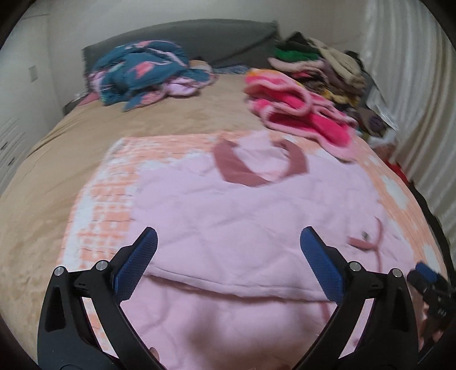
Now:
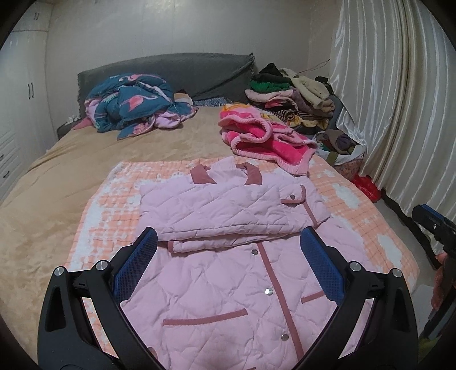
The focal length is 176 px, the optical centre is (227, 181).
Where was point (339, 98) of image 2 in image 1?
[371, 76]
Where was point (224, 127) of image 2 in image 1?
[251, 95]
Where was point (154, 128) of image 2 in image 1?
[165, 96]
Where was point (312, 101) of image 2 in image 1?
[343, 75]
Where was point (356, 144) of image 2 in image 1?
[388, 127]
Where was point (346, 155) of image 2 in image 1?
[378, 138]
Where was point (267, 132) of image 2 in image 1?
[307, 102]
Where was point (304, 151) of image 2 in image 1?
[347, 130]
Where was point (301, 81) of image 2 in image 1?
[331, 53]
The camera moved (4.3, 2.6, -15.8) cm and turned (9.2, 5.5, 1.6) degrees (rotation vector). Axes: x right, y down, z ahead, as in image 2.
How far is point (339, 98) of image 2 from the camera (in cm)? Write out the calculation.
Match in image 1: (371, 76)
Lens distortion: too large to triangulate
Depth by eye ≈ 151.3 cm
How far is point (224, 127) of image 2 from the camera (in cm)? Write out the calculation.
Match in image 1: (251, 95)
Lens distortion: too large to triangulate
Depth by eye ≈ 100.9 cm
